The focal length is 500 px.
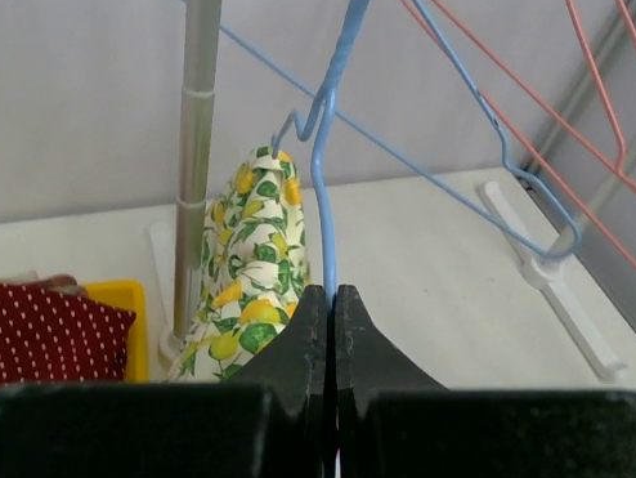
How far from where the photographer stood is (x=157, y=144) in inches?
25.88

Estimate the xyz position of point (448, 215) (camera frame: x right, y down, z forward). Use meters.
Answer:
(0.211, -0.040, 0.816)

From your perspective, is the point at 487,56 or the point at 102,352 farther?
the point at 487,56

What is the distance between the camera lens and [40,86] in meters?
0.549

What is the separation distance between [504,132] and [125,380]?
0.693 metres

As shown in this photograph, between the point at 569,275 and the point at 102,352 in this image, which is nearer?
the point at 102,352

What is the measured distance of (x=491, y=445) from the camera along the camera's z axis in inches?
1.28

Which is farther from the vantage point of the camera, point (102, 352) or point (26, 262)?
point (26, 262)

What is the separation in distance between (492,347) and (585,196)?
375 mm

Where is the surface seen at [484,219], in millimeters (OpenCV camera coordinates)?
(274, -34, 826)

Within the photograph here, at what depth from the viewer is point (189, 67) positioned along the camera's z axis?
1.034 feet

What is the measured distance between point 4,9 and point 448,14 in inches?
19.45

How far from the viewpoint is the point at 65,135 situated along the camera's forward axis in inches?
23.78

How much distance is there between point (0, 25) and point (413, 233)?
571mm

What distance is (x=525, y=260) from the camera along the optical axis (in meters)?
0.760

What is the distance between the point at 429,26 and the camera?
640mm

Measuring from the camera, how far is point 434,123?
794 millimetres
